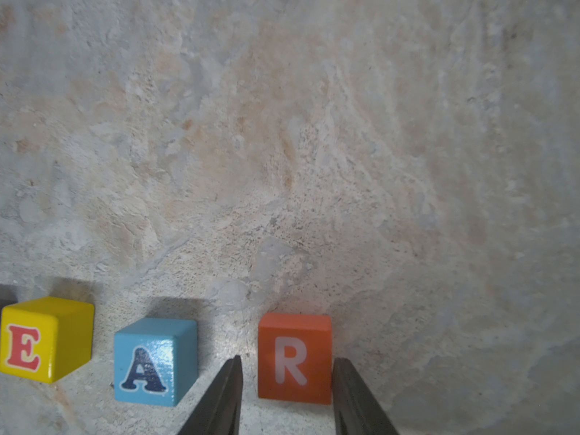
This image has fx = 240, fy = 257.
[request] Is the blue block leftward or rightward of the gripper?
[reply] left
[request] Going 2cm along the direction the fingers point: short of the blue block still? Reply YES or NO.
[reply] NO
